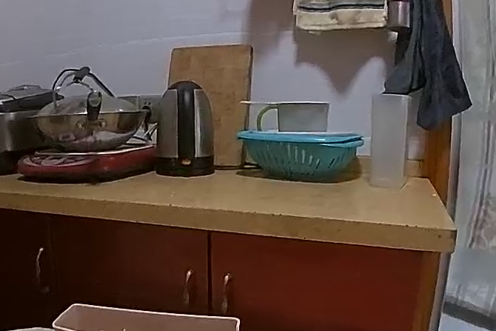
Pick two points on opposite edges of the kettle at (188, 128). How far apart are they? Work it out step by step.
Real size ≈ 13.5 cm
Edge pixels: (158, 128), (212, 128)
Apparent size = 212 - 158 = 54 px
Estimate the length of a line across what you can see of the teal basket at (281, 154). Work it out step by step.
Real size ≈ 24.8 cm
Edge pixels: (247, 154), (352, 158)
Apparent size = sqrt((352 - 247)^2 + (158 - 154)^2) = 105 px
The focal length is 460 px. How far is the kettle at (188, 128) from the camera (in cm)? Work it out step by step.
Distance = focal length * real size / apparent size = 460 * 13.5 / 54 = 115.0 cm
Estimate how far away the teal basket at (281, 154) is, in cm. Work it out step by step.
Distance = focal length * real size / apparent size = 460 * 24.8 / 105 = 108.6 cm
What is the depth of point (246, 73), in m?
1.238
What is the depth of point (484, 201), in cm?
130.8
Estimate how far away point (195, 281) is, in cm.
81.5
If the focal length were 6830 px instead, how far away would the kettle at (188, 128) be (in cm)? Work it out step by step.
Distance = focal length * real size / apparent size = 6830 * 13.5 / 54 = 1707.5 cm
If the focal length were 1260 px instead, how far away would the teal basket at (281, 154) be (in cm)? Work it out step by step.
Distance = focal length * real size / apparent size = 1260 * 24.8 / 105 = 297.6 cm
